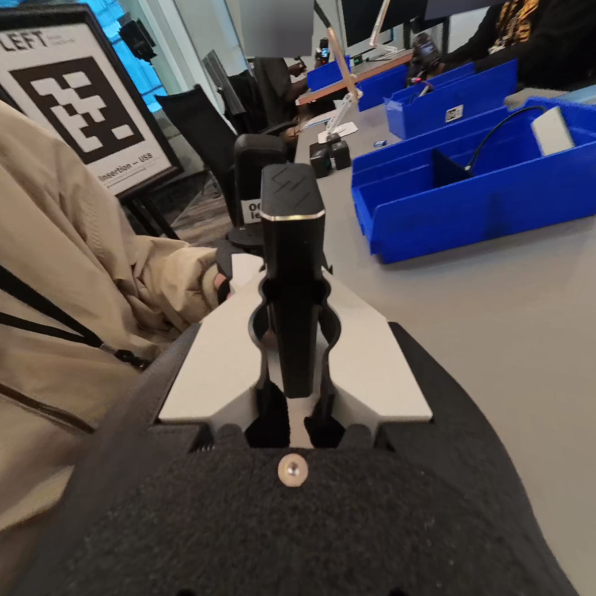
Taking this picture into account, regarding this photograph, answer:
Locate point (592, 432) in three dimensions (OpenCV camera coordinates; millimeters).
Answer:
(213, 97, 181)

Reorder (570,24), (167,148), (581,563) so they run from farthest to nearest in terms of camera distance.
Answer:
(570,24), (167,148), (581,563)

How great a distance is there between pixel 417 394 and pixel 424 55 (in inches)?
47.33

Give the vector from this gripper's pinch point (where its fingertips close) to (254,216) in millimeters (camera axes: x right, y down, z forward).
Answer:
(-45, -71, 110)

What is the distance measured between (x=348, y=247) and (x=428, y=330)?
21.4cm

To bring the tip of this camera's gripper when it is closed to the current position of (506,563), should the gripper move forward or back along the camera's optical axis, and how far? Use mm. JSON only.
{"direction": "back", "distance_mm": 114}

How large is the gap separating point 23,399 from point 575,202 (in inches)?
24.47

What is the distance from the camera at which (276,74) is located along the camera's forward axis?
1.764 m

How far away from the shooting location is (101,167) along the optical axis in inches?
20.79

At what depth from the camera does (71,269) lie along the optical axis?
0.266 m

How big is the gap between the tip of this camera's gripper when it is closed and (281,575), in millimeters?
128

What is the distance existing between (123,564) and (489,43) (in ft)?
5.171

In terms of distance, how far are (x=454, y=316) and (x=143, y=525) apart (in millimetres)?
314

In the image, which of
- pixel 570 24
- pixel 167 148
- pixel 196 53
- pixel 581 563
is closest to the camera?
pixel 581 563

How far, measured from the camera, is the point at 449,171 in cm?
38.9

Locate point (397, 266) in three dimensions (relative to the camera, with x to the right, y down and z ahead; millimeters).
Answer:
(147, -46, 369)

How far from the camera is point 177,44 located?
3.920m

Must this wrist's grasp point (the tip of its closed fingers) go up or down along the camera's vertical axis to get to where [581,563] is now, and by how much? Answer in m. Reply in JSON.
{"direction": "down", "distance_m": 0.169}

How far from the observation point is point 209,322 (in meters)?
0.094

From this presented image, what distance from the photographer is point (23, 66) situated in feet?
1.393

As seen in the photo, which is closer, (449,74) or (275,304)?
(275,304)

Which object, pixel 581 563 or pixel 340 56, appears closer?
pixel 581 563

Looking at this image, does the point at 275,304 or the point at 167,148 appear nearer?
the point at 275,304

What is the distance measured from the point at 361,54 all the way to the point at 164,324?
2.893 metres

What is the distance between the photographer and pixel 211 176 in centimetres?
456.9

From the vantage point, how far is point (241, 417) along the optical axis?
0.227 feet

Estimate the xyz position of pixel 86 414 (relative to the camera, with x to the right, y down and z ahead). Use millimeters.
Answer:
(-220, 121, 260)
